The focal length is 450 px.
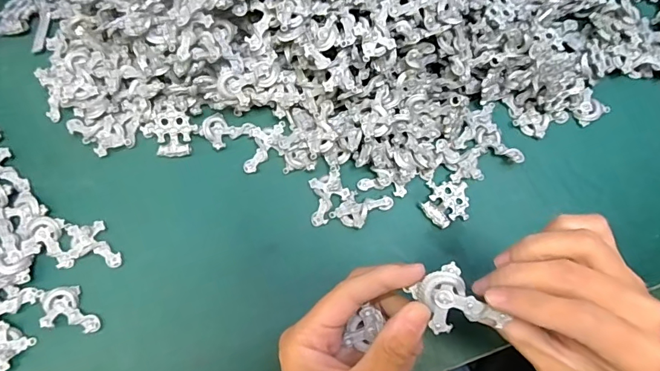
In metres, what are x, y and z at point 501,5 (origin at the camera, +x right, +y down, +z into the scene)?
(0.148, -0.154, 0.389)

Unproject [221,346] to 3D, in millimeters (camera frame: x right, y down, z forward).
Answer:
(-83, 123, 347)

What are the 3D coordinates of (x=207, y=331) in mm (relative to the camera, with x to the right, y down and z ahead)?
(-95, 112, 349)

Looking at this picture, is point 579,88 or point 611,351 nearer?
point 611,351

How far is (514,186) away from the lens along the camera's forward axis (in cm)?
38.5

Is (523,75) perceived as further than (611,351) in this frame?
Yes

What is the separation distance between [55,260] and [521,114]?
0.40 meters

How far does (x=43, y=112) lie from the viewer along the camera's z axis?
38.9cm

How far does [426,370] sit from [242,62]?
28.2cm

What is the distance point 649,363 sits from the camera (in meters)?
0.20

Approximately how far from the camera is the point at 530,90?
1.280 ft

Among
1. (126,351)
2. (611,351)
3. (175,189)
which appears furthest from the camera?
(175,189)

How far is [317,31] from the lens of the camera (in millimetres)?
357

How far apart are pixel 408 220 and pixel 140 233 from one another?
216 mm

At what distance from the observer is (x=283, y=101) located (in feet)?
1.23

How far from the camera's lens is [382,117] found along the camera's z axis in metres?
0.36

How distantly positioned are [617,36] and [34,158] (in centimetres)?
51.6

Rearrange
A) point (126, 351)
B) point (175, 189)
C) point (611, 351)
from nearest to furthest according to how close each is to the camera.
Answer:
point (611, 351) < point (126, 351) < point (175, 189)

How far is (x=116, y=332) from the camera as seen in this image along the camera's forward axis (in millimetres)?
341

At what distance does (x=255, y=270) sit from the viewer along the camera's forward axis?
364mm

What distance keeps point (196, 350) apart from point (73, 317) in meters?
0.09

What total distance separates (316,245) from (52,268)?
0.20 metres

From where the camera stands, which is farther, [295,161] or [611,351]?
[295,161]
